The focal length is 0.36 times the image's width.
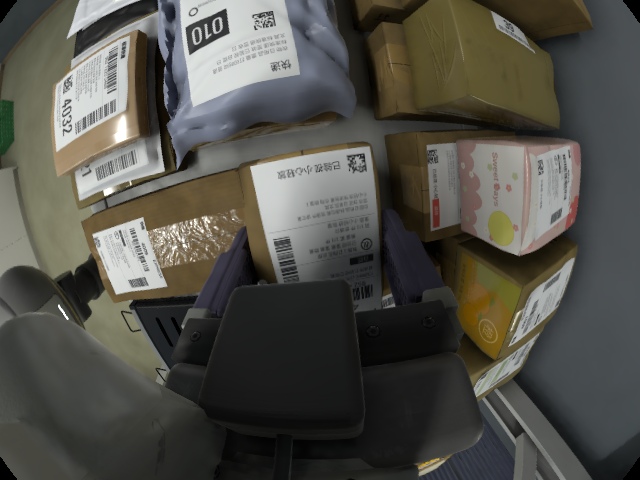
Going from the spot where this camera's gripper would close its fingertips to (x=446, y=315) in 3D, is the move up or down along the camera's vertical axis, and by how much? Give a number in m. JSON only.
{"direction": "down", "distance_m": 0.028}

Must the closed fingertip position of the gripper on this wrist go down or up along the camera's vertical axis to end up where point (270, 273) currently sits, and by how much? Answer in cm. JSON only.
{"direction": "down", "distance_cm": 2.4}

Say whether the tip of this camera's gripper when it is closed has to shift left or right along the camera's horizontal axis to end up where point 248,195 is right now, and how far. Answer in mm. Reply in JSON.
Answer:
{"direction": "left", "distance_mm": 37}

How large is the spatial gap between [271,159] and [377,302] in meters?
0.114

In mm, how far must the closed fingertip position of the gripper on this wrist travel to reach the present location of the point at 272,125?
115

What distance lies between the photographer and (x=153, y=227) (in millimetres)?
218

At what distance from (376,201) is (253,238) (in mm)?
72

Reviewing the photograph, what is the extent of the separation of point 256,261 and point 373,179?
81 mm

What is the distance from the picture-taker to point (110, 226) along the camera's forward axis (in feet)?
0.670

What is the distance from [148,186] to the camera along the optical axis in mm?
231

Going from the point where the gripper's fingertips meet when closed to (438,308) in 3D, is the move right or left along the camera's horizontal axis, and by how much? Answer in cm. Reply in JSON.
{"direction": "right", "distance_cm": 4.0}

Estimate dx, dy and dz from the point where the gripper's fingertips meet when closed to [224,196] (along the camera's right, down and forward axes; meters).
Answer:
(-0.097, -0.041, 0.065)

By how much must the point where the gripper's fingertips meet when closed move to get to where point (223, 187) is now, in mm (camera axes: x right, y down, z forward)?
(-97, -50, 61)

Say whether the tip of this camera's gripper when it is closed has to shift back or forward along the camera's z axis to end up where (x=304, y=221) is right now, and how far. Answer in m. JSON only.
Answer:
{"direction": "back", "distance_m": 0.032}

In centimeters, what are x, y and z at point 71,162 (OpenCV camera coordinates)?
(-27.2, -8.5, 13.9)

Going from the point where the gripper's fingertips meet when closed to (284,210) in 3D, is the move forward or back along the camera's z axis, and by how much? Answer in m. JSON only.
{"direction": "back", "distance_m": 0.036}

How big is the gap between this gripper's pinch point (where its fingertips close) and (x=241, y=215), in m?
0.112

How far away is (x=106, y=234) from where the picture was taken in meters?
0.205

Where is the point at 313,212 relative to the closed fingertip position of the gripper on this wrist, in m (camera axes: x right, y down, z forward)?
(-0.002, -0.011, -0.034)

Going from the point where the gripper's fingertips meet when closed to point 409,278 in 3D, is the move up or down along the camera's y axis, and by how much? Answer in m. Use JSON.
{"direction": "down", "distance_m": 0.020}
